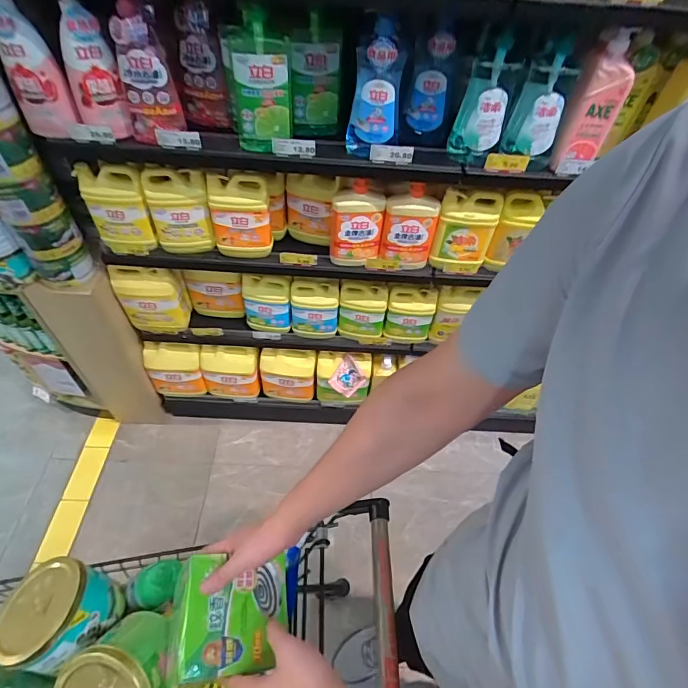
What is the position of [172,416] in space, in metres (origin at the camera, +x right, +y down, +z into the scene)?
(-0.719, 0.303, 1.734)

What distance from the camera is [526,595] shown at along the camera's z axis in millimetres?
330

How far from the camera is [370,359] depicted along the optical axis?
4.880ft

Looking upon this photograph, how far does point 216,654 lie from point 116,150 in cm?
96.8

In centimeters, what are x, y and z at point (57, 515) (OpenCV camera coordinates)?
(-104.0, 62.2, 149.6)

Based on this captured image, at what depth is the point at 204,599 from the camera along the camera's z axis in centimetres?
51.7

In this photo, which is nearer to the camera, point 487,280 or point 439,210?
point 439,210

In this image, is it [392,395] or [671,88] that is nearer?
[392,395]

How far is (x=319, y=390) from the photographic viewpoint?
1584 mm

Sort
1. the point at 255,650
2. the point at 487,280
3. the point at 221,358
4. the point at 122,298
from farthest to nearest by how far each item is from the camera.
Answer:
the point at 221,358 → the point at 122,298 → the point at 487,280 → the point at 255,650

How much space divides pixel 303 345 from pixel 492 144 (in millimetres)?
820

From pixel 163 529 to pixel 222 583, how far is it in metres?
1.140

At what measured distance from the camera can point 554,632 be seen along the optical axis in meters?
0.302

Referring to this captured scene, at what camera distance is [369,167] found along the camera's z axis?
0.901 meters

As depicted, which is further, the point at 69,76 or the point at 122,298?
the point at 122,298

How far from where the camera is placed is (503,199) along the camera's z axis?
0.985m

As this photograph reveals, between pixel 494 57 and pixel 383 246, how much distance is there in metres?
0.463

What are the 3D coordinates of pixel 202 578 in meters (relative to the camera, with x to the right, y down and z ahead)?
(-0.181, 0.299, 0.528)

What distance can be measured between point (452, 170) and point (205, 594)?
888mm

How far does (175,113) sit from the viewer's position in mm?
865

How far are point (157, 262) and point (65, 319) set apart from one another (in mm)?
358

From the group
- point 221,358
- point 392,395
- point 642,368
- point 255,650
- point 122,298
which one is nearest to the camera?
point 642,368

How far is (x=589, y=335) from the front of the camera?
26.1 centimetres
